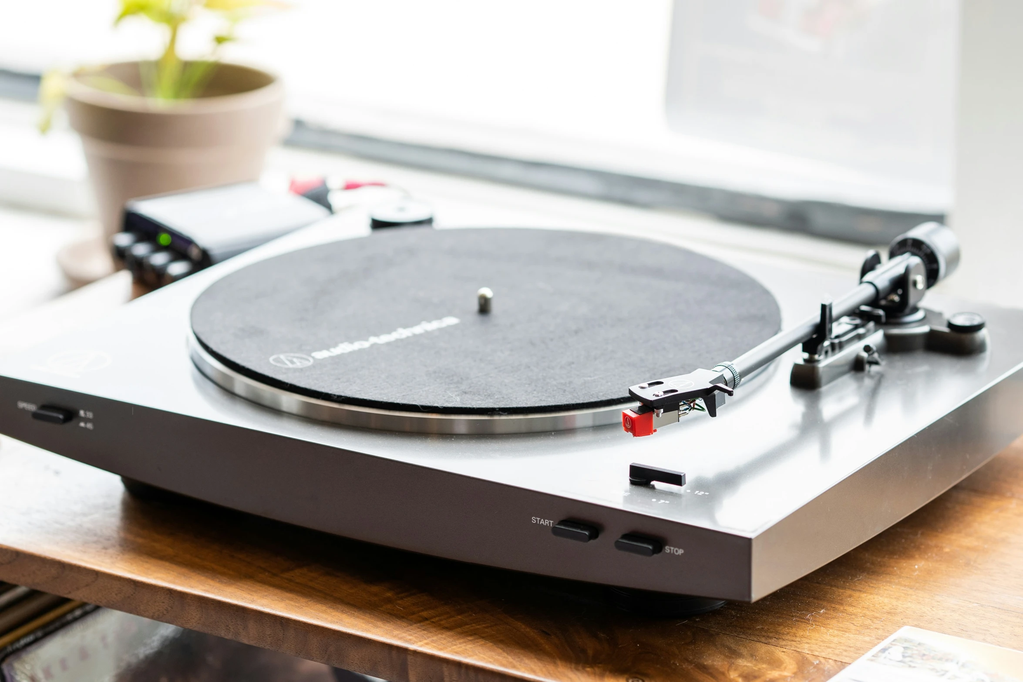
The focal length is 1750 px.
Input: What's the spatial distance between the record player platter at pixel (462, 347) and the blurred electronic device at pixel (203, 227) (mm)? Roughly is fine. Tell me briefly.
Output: ~284 millimeters
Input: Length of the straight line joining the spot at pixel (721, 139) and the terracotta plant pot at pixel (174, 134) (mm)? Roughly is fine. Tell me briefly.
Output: Approximately 415 millimeters.
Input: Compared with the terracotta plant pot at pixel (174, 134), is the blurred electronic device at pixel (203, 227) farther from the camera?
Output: No
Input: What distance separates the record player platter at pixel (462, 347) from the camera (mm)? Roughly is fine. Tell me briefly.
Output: 812 millimeters.
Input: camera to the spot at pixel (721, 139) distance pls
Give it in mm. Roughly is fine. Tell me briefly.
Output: Somewhere near 1340 millimeters.
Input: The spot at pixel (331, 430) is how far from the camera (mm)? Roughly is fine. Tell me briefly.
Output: It's 747 millimeters away.
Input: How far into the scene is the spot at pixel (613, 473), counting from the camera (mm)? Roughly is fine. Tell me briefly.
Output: Roughly 711 millimeters from the viewpoint.
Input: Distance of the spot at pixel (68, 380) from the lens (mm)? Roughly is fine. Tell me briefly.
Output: Looks like 798 millimeters.
